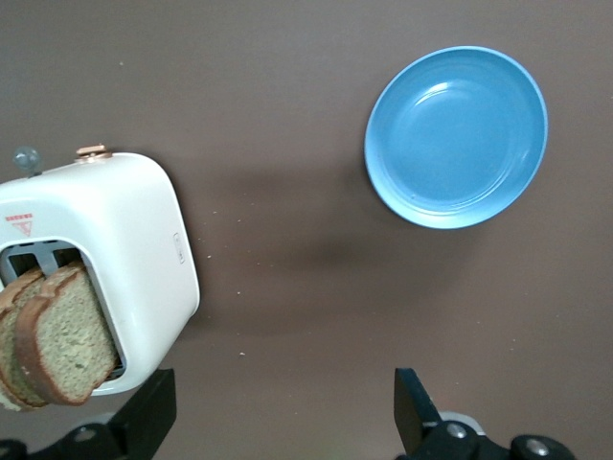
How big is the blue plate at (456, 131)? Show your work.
Actual size: about 19.6 cm
Opposite edges: (396, 77), (516, 197)
Size in the image = sqrt((516 - 396)^2 + (197 - 77)^2) = 170 px
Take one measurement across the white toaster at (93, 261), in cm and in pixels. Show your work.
Actual size: about 22.6 cm
Opposite edges: (66, 166), (129, 388)
Size in the image = sqrt((129 - 66)^2 + (388 - 166)^2) = 231 px
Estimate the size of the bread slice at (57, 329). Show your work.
Actual size: about 10.5 cm
Opposite edges: (41, 288), (86, 399)
Size in the image = sqrt((86 - 41)^2 + (399 - 288)^2) = 120 px
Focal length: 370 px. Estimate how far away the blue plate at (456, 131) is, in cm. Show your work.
Depth = focal length * actual size / size in the image = 370 * 19.6 / 170 = 42.7 cm
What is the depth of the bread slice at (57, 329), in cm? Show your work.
Depth = focal length * actual size / size in the image = 370 * 10.5 / 120 = 32.4 cm
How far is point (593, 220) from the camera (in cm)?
45.9
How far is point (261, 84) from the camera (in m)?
0.420
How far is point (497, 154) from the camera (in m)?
0.428
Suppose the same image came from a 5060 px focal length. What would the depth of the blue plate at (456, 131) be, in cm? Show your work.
Depth = focal length * actual size / size in the image = 5060 * 19.6 / 170 = 583.4 cm
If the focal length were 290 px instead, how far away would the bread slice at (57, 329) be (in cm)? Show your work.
Depth = focal length * actual size / size in the image = 290 * 10.5 / 120 = 25.4 cm
